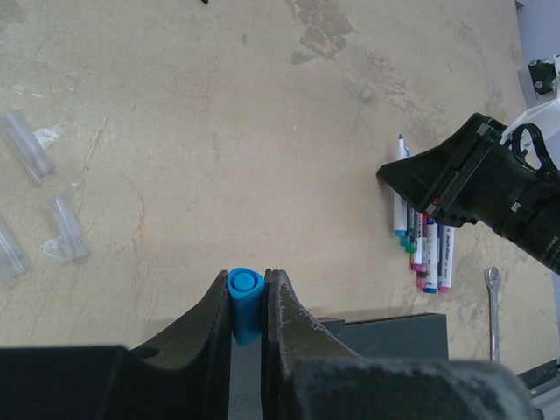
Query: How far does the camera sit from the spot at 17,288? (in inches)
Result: About 8.5 inches.
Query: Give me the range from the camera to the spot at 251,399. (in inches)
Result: About 10.6 inches.
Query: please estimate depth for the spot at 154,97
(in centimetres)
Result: About 28.1 centimetres.
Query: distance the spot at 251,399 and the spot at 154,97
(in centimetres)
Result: About 23.3 centimetres.
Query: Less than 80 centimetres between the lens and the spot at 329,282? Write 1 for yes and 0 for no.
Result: 1
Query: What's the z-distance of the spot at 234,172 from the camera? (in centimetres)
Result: About 31.3 centimetres.
